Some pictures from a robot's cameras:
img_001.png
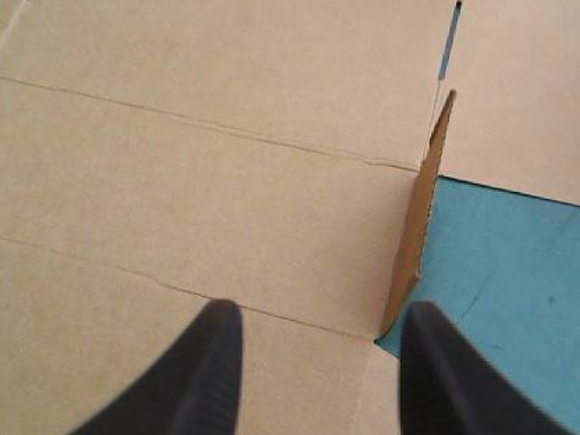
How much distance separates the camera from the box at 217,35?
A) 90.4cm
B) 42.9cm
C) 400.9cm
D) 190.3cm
B) 42.9cm
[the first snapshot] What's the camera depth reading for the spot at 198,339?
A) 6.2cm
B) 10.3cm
B) 10.3cm
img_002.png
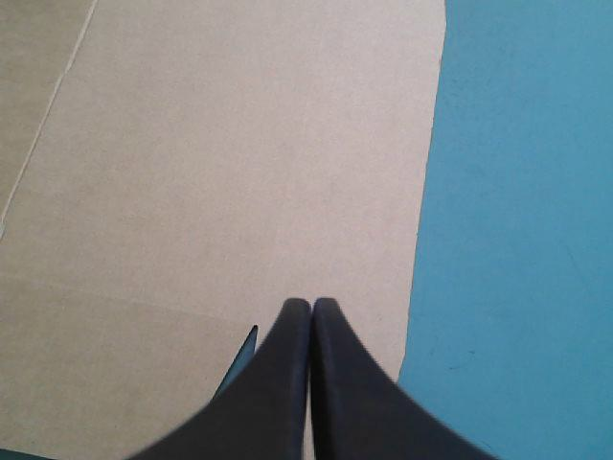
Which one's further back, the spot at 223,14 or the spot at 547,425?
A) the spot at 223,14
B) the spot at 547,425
A) the spot at 223,14
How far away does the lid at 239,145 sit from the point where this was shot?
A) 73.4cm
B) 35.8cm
B) 35.8cm
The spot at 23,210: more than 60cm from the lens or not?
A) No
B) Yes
A) No
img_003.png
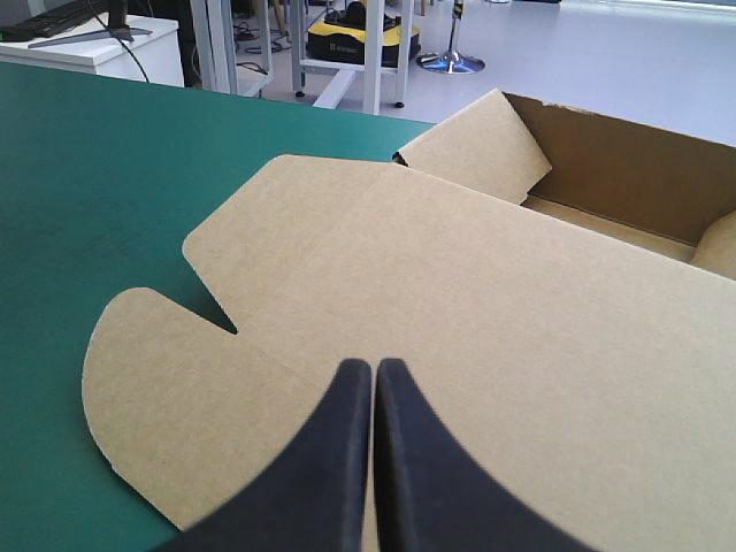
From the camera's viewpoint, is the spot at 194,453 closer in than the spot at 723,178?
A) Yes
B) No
A) Yes
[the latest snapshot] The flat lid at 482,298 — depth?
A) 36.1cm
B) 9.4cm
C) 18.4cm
A) 36.1cm
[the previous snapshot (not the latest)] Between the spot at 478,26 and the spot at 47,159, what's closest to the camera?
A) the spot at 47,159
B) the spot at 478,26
A) the spot at 47,159
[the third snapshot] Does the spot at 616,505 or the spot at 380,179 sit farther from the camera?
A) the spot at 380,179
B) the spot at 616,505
A) the spot at 380,179
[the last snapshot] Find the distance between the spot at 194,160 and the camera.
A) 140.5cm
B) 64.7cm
B) 64.7cm
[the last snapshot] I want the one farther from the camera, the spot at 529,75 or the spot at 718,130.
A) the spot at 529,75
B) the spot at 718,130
A) the spot at 529,75
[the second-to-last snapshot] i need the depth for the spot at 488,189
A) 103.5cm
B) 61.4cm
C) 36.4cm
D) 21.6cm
C) 36.4cm
